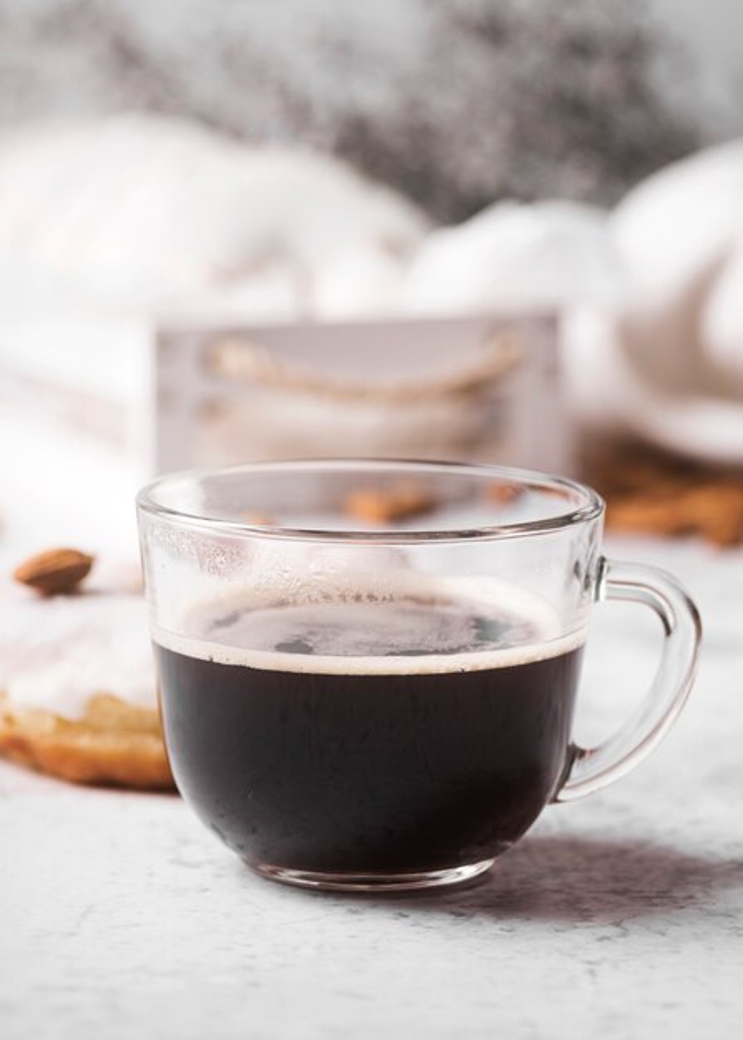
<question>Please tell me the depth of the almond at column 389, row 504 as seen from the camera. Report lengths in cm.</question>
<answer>63.4</answer>
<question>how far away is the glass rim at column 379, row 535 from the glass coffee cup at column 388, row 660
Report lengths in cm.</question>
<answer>2.4</answer>
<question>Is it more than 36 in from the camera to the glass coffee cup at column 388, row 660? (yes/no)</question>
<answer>No.</answer>
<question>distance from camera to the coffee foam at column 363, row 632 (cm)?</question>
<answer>50.9</answer>
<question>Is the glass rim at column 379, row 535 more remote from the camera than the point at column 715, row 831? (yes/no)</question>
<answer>No.</answer>
